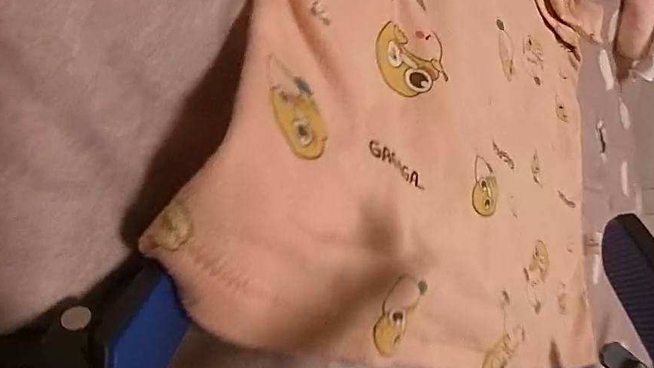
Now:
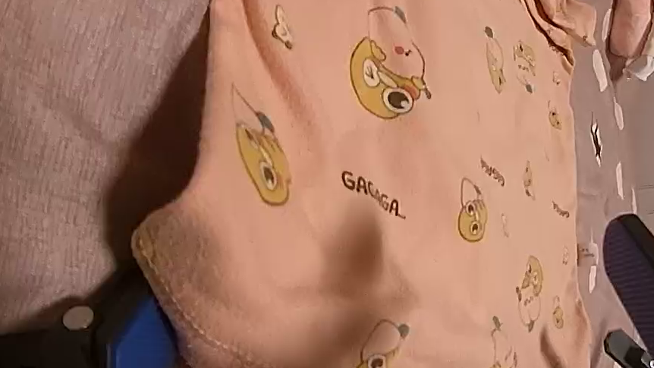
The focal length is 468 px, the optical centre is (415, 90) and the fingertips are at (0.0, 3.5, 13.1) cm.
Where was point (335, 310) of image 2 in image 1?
[361, 262]
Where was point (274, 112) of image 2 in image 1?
[312, 79]
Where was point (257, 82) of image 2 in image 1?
[296, 51]
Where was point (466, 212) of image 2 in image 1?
[480, 188]
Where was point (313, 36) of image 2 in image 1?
[345, 16]
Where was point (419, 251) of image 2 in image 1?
[437, 219]
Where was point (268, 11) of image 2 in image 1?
out of view
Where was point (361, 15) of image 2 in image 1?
[386, 1]
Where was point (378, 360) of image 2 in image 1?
[399, 314]
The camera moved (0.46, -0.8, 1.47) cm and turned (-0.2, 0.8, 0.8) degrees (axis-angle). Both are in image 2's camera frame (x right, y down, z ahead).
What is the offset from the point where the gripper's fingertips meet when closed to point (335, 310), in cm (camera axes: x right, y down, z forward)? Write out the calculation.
Same point in image 1: (361, 262)
Lens distortion: too large to triangulate
Estimated depth ≈ 11.2 cm
Right of the camera ≈ -2.1 cm
Down from the camera ≈ 5.8 cm
From the fingertips = (right, down, depth) - fingertips = (-2.1, 5.8, 11.2) - (0.0, 3.5, 13.1) = (-2.1, 2.3, -1.9) cm
Between the fingers? maybe
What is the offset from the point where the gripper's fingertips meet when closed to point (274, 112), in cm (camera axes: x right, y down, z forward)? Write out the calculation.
Same point in image 1: (312, 79)
Lens distortion: small
With the camera's turn undone = (312, 79) rotated by (0.2, -0.8, -0.8) degrees = (305, 79)
Shift in y = 79 - 112 = -33 px
Pixels from centre = 79 - 90 = -11 px
Depth = (focal length · move down - pixels from centre · move ahead) / shift = (468 · (-0.8) - (-11) · 1.47) / (-33) = (-374.4 - (-16.17)) / (-33) = -358.23 / (-33) = 10.9 cm
Right of the camera = (x - centre x) · depth / focal length = (274 - 415) · 10.9 / 468 = -3.3 cm
Down from the camera = (y - centre y) · depth / focal length = (112 - 90) · 10.9 / 468 = 0.5 cm
From the fingertips = (right, down, depth) - fingertips = (-3.3, 0.5, 10.9) - (0.0, 3.5, 13.1) = (-3.3, -3.0, -2.2) cm
Between the fingers? no
